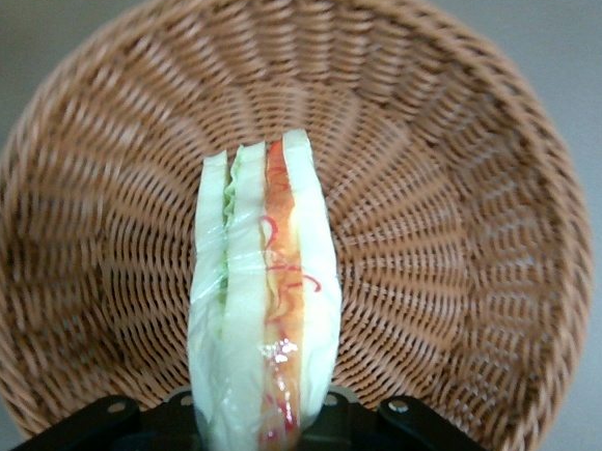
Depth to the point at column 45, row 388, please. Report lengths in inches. 7.7 inches
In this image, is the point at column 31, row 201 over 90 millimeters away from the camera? Yes
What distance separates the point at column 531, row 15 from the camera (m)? 0.251 meters
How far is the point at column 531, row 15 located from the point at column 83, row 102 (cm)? 26.3 centimeters
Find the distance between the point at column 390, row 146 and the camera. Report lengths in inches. 9.0 inches
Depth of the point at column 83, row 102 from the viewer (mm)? 199 millimeters
